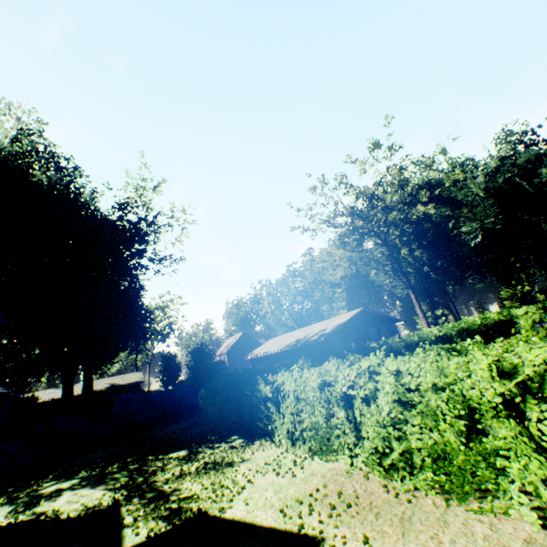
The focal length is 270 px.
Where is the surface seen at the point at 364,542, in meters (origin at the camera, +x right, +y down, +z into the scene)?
(1.35, 4.00, 4.07)

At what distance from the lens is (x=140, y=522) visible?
6.20 metres

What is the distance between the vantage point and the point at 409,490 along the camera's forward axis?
517 cm

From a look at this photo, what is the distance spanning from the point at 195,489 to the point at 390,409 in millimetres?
5647

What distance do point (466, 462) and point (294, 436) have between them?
18.7 feet

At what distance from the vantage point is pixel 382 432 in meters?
5.77

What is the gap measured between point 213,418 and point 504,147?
252 ft

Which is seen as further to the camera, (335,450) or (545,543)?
(335,450)

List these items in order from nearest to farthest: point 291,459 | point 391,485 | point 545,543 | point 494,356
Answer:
point 545,543 → point 494,356 → point 391,485 → point 291,459

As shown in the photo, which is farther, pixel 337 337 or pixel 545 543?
pixel 337 337

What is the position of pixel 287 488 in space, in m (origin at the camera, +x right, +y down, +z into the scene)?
(0.32, 4.93, 6.28)

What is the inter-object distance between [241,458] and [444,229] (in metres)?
64.7

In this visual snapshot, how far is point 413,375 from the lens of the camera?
18.8ft

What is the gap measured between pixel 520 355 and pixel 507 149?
7903 centimetres

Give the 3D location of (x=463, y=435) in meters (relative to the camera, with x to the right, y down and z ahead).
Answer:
(3.34, 2.85, 4.81)

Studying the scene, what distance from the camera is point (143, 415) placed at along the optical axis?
64.8 ft

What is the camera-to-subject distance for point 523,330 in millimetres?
4863

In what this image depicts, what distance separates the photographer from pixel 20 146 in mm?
26234

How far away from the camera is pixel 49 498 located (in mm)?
8078

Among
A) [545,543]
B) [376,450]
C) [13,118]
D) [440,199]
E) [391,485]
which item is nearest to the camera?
[545,543]

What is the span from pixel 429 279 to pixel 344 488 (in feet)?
210

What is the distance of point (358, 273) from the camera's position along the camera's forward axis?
7956cm

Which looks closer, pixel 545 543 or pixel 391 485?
pixel 545 543
